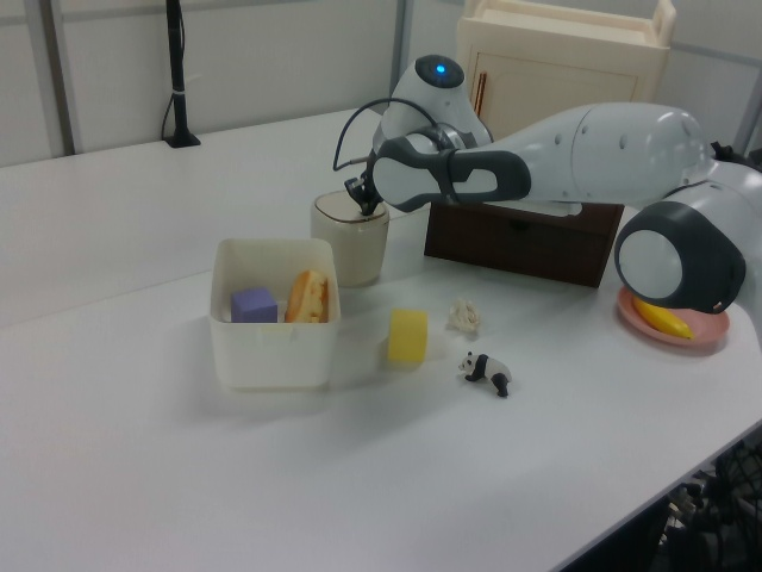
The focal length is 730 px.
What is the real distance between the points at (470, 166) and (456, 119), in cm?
14.8
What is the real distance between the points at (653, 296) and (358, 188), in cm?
60.6
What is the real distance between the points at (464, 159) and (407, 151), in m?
0.102
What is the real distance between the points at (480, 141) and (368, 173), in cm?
23.3
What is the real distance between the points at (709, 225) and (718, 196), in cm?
4.9
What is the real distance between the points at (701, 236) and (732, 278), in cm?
4.6
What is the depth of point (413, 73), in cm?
96.9
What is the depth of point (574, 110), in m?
0.806
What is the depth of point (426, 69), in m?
0.967
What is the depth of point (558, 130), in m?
0.794
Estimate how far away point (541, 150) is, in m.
0.802
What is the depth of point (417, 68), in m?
0.970
